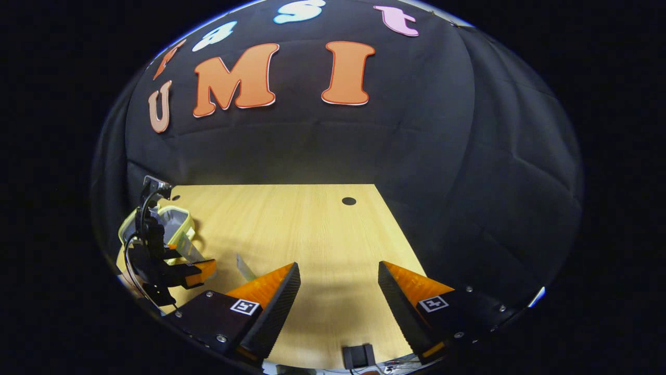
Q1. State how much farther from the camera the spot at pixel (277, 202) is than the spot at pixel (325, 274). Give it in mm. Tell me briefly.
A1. About 265 mm.

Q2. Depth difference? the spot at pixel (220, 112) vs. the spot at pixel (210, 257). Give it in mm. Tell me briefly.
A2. I'd say 119 mm.

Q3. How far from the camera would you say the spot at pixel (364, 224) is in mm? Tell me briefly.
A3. The spot at pixel (364, 224) sits about 526 mm away.

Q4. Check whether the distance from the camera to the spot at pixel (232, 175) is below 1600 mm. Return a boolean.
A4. true

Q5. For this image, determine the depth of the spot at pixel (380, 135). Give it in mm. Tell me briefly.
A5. Roughly 613 mm.

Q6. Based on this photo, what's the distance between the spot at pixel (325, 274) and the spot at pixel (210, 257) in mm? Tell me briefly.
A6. I'd say 325 mm.

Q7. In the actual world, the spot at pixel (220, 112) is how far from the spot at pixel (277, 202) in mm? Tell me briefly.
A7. About 467 mm apart.

